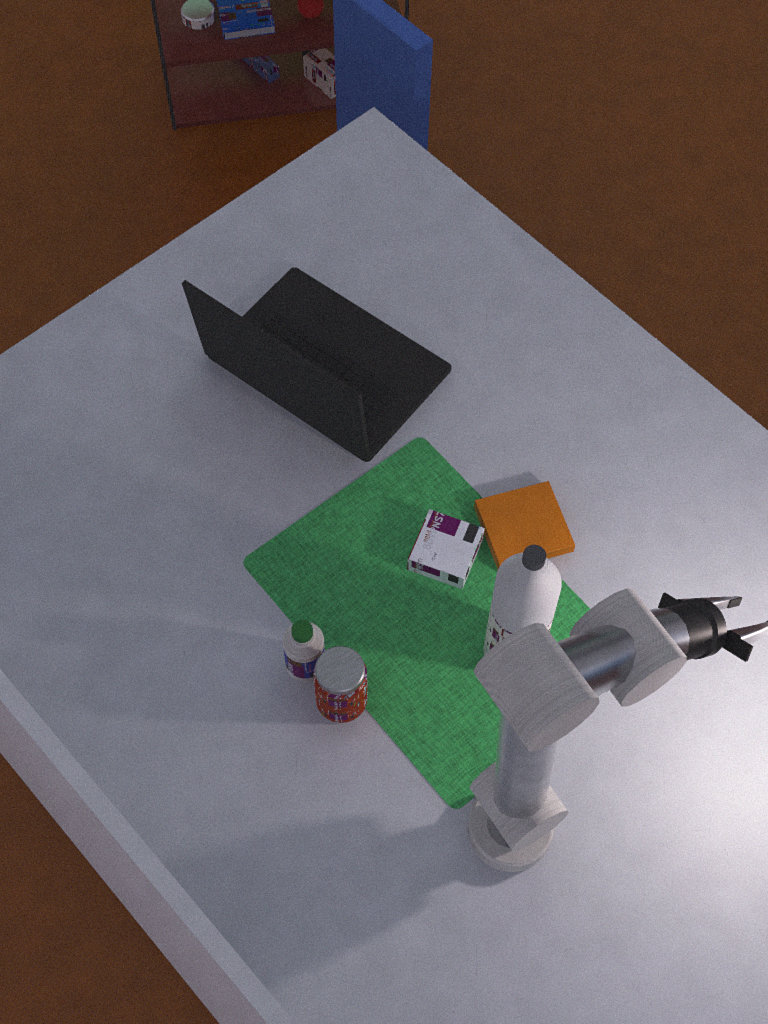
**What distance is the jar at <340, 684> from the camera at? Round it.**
1.9 metres

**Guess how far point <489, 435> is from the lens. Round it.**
2.2 metres

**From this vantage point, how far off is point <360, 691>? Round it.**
1.9 metres

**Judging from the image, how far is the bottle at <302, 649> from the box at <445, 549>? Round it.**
0.3 metres

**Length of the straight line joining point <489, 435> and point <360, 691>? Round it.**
0.5 metres

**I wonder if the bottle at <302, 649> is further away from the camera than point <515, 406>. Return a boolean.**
False

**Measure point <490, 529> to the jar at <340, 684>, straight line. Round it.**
0.4 metres

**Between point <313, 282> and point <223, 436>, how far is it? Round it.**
0.3 metres

